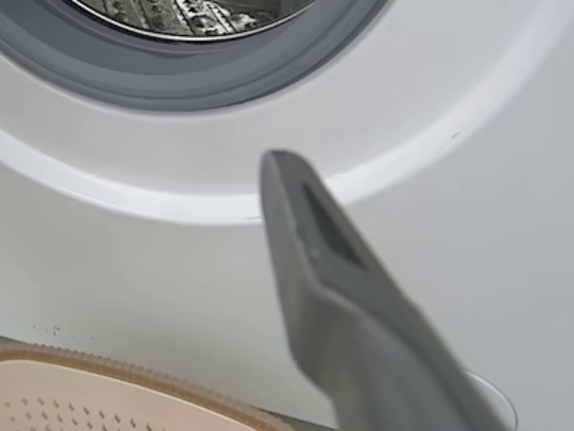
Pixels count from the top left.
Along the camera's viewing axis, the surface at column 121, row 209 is 20 in out.
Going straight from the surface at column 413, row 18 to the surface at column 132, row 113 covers 8 in.
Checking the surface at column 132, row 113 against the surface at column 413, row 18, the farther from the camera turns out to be the surface at column 132, row 113.
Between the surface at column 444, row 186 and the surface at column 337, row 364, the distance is 14 in.
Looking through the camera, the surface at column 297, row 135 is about 18 in away.
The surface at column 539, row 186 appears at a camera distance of 17 in.
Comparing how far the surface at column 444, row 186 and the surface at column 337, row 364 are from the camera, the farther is the surface at column 444, row 186.
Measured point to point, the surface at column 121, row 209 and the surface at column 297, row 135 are 6 in apart.
